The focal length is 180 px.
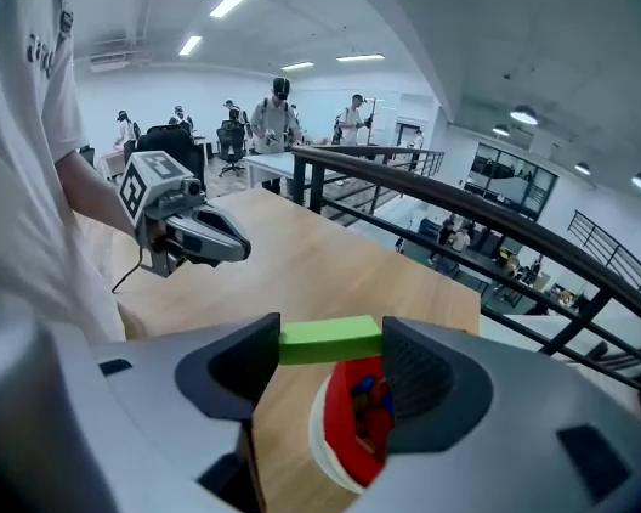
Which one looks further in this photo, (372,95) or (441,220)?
(441,220)

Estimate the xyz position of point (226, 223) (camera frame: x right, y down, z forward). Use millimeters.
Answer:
(-125, -42, 228)

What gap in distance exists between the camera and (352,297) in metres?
0.472

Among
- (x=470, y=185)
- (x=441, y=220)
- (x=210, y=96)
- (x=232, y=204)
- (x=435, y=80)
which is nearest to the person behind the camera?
(x=232, y=204)

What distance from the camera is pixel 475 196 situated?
46.0cm

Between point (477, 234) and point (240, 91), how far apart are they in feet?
31.688

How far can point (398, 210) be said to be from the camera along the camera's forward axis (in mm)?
2561

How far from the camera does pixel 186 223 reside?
19.2 cm

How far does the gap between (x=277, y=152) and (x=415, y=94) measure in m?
4.239

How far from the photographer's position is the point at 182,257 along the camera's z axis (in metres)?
0.224

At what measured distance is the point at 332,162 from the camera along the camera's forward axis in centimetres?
74.7

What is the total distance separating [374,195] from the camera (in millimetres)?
2009

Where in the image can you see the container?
(349,424)

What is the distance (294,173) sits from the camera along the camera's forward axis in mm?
960

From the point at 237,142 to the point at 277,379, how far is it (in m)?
4.079

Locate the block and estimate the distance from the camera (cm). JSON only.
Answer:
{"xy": [328, 339], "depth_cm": 9.5}

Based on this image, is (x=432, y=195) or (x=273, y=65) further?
(x=273, y=65)

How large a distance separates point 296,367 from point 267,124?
222.1 centimetres

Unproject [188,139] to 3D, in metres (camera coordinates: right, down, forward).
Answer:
(-0.864, -0.716, 0.893)
